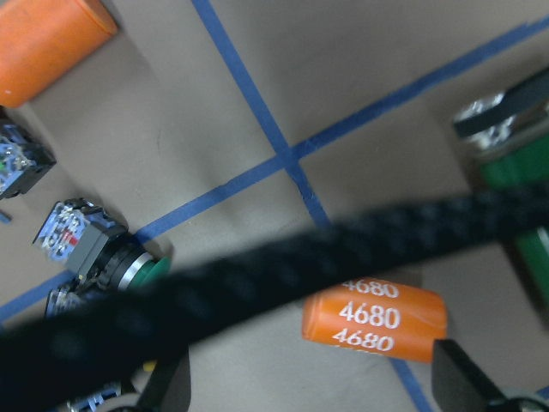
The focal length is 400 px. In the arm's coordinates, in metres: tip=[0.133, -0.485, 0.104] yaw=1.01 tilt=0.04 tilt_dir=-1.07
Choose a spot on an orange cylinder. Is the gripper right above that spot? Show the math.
Orange cylinder: pixel (371, 315)
Going straight down, the gripper lands at: (298, 270)
Gap right in the picture ≈ 0.041 m
Gap up in the picture ≈ -0.016 m
Picture right, in the arm's axes = (cos(yaw), sin(yaw)) = (cos(1.01), sin(1.01)) = (0.532, 0.847)
Picture up, in the arm's axes = (-sin(yaw), cos(yaw)) = (-0.847, 0.532)
Move = gap right × picture right + gap up × picture up = 0.041 × (0.532, 0.847) + (-0.016) × (-0.847, 0.532) = (0.035, 0.026) m
Goal = tip + move = (0.133, -0.485) + (0.035, 0.026) = (0.168, -0.459) m
Distance to move = √(0.035² + 0.026²) = 0.044 m
Lined up (within 0.02 m)? 0.044 ≥ 0.02, so no
